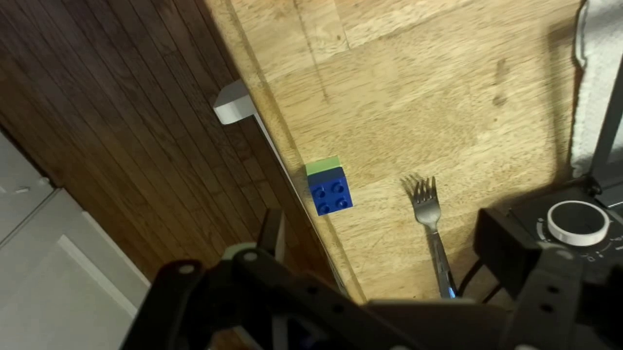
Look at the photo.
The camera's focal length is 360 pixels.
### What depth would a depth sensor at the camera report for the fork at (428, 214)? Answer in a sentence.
The camera is 36.9 centimeters from the fork at (428, 214).

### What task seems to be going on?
Possibly picking up a tabletop object

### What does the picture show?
A robot gripper's view looking down at a wooden tabletop holding a fork, a blue and green toy block, and a black device with a round knob.

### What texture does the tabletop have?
It has a light wood grain with a few darker marks.

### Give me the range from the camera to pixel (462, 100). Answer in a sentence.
It's roughly 31.5 centimeters from the lens.

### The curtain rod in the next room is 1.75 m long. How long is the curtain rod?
1.75 m

